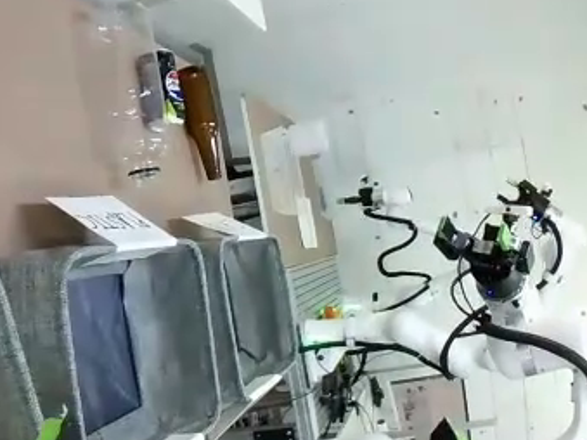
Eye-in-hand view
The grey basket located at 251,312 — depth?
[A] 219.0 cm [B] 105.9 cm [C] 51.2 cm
[B]
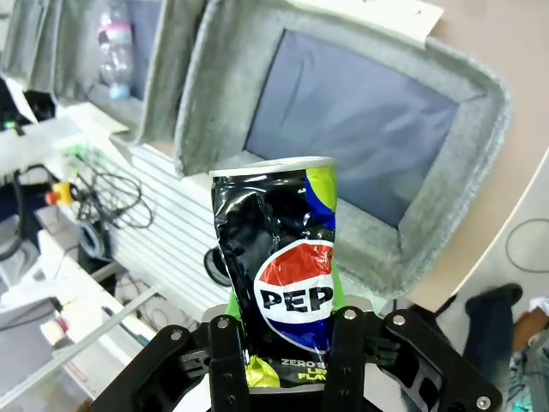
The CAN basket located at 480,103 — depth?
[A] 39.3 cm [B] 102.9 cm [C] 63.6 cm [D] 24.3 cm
[D]
